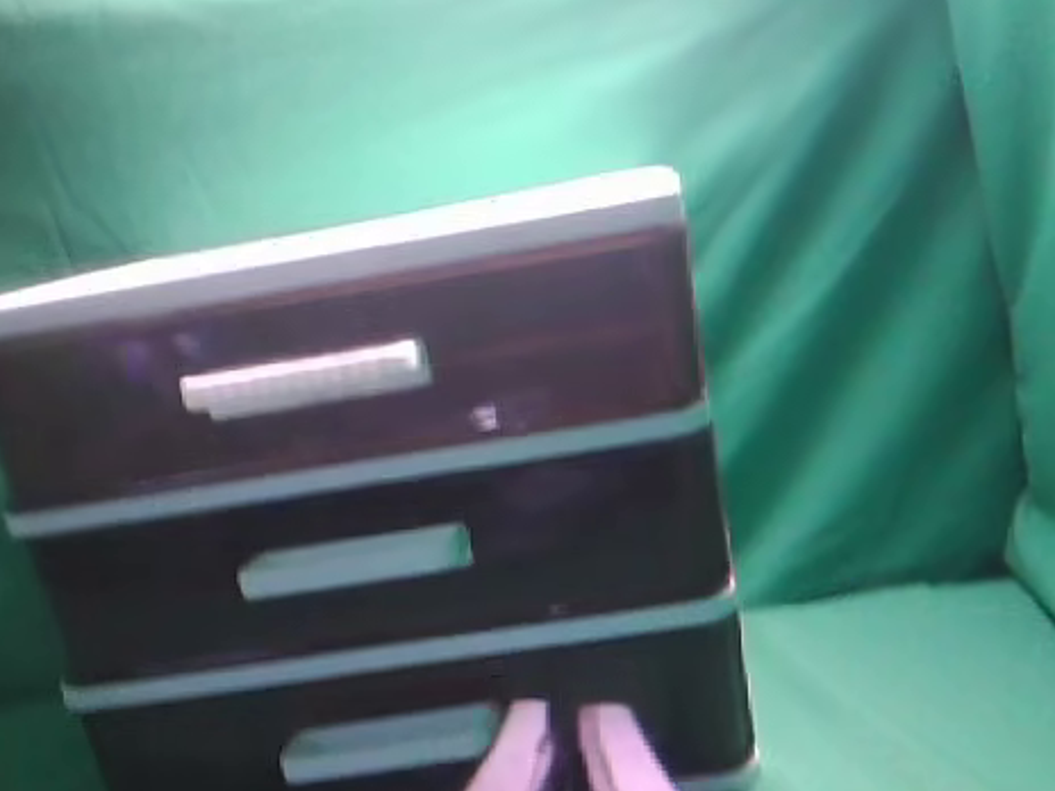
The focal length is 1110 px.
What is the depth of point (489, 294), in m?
0.470
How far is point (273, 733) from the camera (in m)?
0.549
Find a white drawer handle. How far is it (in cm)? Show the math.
Position in the image: (364, 371)
Edge pixels: (184, 402), (428, 361)
Size in the image = sqrt((428 - 184)^2 + (402 - 361)^2) = 247 px
Real size: about 11.0 cm
Depth = focal length * real size / size in the image = 1110 * 11.0 / 247 = 49.4 cm
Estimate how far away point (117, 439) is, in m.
0.501
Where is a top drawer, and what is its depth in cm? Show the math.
Position in the image: (485, 321)
Edge pixels: (308, 235), (350, 459)
Size in the image = sqrt((350 - 308)^2 + (459 - 235)^2) = 228 px
Real size: about 9.9 cm
Depth = focal length * real size / size in the image = 1110 * 9.9 / 228 = 48.2 cm
